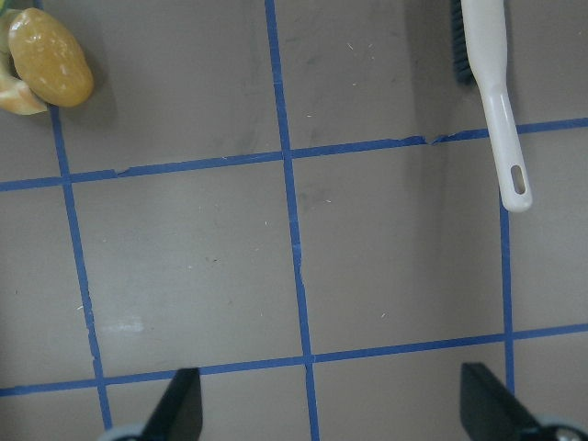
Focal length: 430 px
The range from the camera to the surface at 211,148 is 464 millimetres.
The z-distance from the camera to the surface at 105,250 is 477 millimetres.
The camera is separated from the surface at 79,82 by 423 millimetres.
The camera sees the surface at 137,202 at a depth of 471 millimetres.
